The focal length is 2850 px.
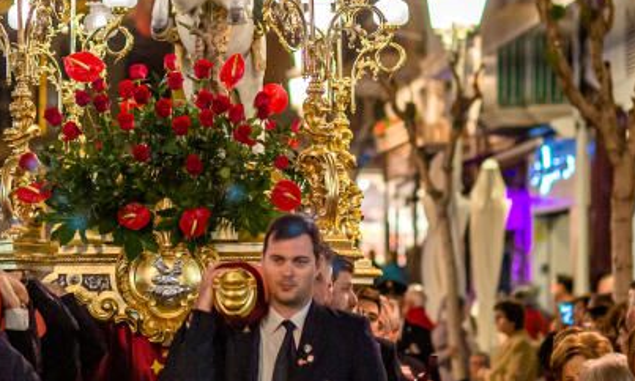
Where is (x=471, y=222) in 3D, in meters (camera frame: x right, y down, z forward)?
(1.49, 0.31, 27.71)

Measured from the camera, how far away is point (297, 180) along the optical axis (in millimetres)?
14181

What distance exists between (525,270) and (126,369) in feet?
111

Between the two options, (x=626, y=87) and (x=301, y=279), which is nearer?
(x=301, y=279)

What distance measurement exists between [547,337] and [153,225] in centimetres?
784

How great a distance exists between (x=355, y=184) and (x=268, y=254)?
5243 millimetres

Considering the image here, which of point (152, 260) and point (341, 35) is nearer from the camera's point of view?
point (152, 260)

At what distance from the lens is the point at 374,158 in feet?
187

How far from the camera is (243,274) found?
985cm

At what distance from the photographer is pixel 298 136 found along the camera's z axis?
14.7 meters

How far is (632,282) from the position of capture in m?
21.2

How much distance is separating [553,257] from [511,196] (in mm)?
2761

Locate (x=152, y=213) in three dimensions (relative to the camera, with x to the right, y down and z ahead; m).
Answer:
(-0.78, 0.11, 13.41)

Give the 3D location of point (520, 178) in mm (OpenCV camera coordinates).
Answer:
(3307, -195, 46713)

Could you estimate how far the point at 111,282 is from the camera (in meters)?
13.7

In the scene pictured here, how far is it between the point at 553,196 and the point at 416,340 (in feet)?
69.0

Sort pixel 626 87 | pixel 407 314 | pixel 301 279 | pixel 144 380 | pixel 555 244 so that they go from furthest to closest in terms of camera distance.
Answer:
pixel 555 244
pixel 626 87
pixel 407 314
pixel 144 380
pixel 301 279

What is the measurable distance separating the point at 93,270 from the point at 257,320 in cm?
388

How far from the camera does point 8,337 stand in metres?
11.4

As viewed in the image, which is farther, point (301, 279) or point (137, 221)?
point (137, 221)

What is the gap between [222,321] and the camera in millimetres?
10018

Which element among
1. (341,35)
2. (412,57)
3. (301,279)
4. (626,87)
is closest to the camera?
(301,279)

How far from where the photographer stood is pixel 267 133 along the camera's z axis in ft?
45.5
